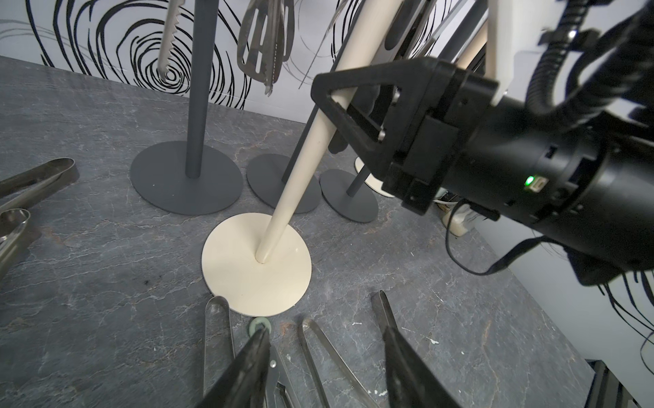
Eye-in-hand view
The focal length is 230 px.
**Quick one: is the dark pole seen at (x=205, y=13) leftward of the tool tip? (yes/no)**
Yes.

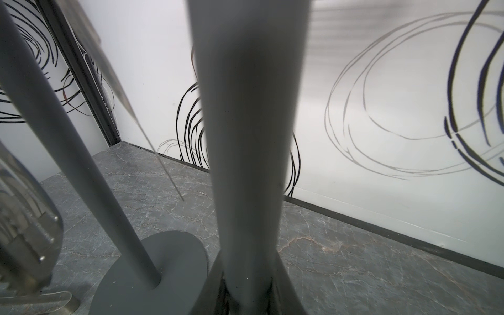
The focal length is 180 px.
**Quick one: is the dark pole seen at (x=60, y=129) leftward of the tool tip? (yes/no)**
Yes.

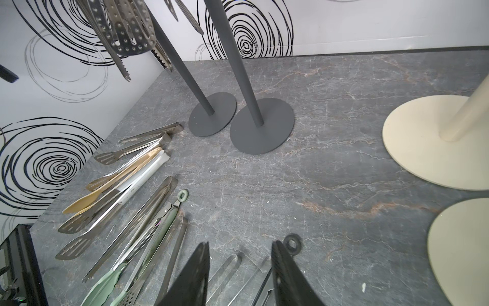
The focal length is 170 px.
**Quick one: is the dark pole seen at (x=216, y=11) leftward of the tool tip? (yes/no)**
Yes.

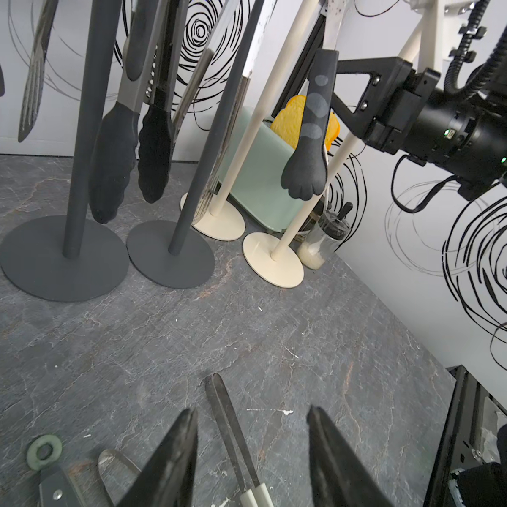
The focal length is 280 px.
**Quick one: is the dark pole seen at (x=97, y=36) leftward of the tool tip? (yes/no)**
Yes.

